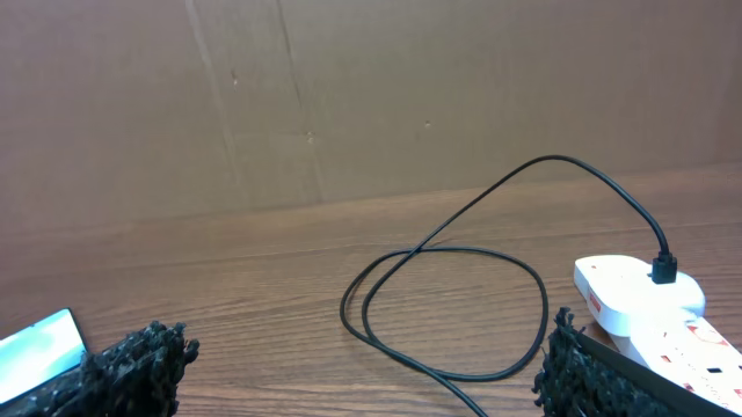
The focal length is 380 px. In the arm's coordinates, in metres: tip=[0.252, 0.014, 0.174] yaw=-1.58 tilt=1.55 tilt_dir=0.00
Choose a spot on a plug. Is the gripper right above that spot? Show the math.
Plug: at (666, 261)
Where the gripper would land: below the picture
Offset right in the picture ≈ 0.196 m
Offset up in the picture ≈ 0.153 m
Picture right, in the arm's axes = (cos(yaw), sin(yaw)) = (cos(-1.58), sin(-1.58)) = (-0.009, -1.000)
Picture up, in the arm's axes = (-sin(yaw), cos(yaw)) = (1.000, -0.009)
Move = offset right * picture right + offset up * picture up = 0.196 * (-0.009, -1.000) + 0.153 * (1.000, -0.009) = (0.151, -0.197) m
New position = tip + move = (0.252, 0.014) + (0.151, -0.197) = (0.403, -0.183) m
Distance to move = sqrt(0.151^2 + (-0.197)^2) = 0.248 m
Lined up (within 0.02 m)? 0.248 >= 0.02, so no
